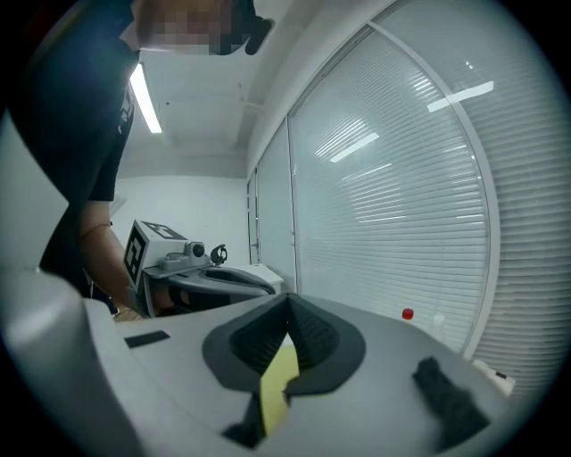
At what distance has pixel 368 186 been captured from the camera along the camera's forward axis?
0.54 meters

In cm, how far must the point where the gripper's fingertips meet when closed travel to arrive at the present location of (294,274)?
104.7

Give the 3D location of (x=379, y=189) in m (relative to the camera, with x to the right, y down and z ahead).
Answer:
(0.393, -0.159, 0.493)

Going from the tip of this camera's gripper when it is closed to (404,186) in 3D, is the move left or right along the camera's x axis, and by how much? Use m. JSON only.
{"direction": "right", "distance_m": 0.449}

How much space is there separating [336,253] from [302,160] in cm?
74.5

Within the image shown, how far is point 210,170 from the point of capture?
2789mm

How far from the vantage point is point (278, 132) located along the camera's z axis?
4.591 feet

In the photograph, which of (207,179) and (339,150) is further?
(207,179)

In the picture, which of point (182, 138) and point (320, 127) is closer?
point (320, 127)

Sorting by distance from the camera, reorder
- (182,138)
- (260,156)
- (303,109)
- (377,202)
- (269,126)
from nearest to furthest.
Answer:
1. (377,202)
2. (303,109)
3. (269,126)
4. (260,156)
5. (182,138)

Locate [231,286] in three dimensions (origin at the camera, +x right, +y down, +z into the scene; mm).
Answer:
(-50, 53, 111)

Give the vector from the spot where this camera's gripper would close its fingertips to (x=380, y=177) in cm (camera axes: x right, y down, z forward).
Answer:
(40.4, -26.5, 37.7)

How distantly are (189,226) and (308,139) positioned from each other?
2.82 metres

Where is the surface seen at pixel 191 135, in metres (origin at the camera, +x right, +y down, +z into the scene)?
(-2.289, -2.207, 2.442)

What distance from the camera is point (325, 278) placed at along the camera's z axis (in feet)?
2.65

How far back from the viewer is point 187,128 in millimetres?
2251

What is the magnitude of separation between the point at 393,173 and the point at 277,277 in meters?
1.27

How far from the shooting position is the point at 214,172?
2.82 m

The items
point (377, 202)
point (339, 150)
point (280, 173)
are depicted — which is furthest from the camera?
point (280, 173)

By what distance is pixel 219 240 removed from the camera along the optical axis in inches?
105.55

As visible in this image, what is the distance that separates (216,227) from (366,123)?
2.95 m

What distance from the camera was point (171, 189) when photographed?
7.957ft

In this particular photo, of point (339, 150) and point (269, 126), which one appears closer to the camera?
point (339, 150)

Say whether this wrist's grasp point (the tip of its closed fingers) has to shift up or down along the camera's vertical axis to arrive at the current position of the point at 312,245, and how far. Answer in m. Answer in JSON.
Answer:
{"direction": "down", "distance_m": 0.077}

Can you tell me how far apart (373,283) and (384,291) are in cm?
6.4

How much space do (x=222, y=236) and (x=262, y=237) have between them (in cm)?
130.6

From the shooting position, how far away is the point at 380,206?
49.6 cm
